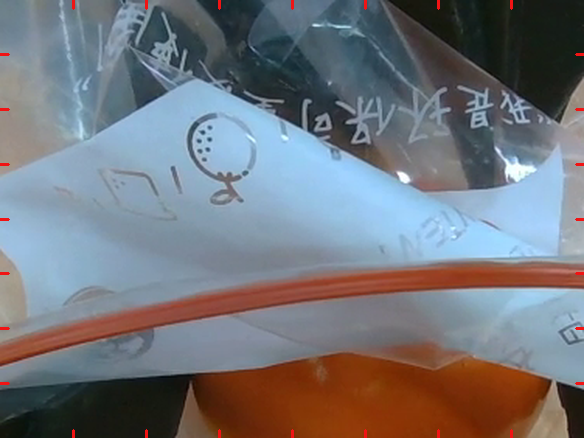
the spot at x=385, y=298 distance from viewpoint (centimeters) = 7.9
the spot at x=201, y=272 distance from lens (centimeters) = 8.8
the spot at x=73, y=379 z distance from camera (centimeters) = 9.2
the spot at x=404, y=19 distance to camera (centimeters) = 9.4
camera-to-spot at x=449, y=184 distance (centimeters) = 9.1
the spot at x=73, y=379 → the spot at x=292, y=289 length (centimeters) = 3.7
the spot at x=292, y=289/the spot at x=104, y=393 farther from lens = spot at x=104, y=393
